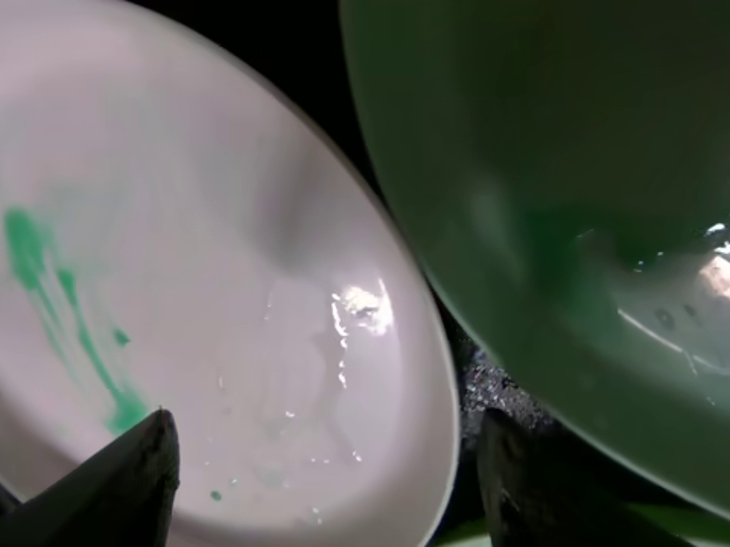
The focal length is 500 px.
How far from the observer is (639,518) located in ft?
0.210

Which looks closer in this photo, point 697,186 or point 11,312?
point 697,186

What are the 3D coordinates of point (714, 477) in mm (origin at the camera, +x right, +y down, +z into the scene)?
(68, 40, 103)

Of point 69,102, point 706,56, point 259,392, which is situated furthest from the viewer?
point 259,392

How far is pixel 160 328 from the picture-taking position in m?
0.146

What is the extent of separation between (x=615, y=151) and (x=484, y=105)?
0.081 ft

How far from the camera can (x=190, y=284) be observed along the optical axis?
0.135m

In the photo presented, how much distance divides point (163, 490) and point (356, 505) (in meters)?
0.090

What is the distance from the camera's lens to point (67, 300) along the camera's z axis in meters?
0.152

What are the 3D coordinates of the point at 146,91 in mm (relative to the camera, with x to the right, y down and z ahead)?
(-51, -42, 111)

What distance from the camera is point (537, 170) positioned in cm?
9.5

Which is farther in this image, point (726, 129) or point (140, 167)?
point (140, 167)

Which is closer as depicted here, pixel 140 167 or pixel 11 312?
pixel 140 167

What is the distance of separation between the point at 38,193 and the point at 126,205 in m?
0.032

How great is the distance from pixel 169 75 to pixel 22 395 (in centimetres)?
14.3

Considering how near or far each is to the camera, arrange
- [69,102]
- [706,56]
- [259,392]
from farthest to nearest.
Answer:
1. [259,392]
2. [69,102]
3. [706,56]

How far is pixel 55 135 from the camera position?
0.124m

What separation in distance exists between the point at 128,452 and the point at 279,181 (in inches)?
2.57

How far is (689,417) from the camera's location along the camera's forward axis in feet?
0.341

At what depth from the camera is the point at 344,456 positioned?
14.4 cm

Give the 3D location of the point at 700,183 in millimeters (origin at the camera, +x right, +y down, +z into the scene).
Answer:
(59, -16, 92)

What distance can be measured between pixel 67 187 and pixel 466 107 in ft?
0.361

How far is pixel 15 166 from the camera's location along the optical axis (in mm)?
133
